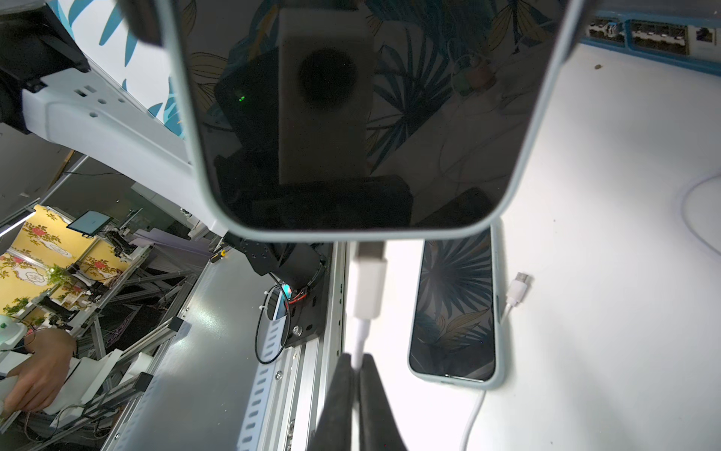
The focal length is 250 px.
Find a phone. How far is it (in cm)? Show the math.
Pixel: (454, 351)
Edges: (415, 310), (498, 306)
Size in pixels = √((498 - 415)² + (310 - 306)²) = 83 px
Real size ≈ 7.1 cm
Depth = focal length × real size / size in pixels = 250 × 7.1 / 83 = 21.4 cm
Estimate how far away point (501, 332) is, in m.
0.19
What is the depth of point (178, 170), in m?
0.23
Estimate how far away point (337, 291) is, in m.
0.33
